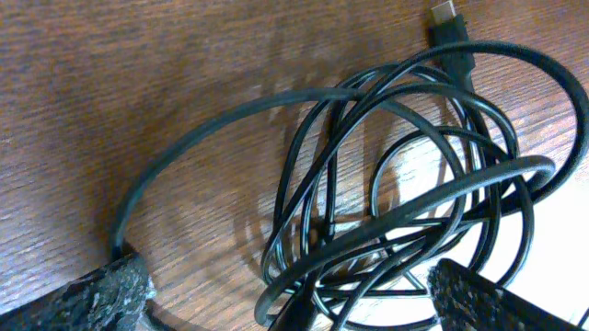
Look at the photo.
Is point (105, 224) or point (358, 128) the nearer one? Point (105, 224)
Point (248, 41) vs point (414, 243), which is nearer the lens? Point (248, 41)
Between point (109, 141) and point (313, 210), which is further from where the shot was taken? Point (313, 210)
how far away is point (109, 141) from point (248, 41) Roughly 5 centimetres
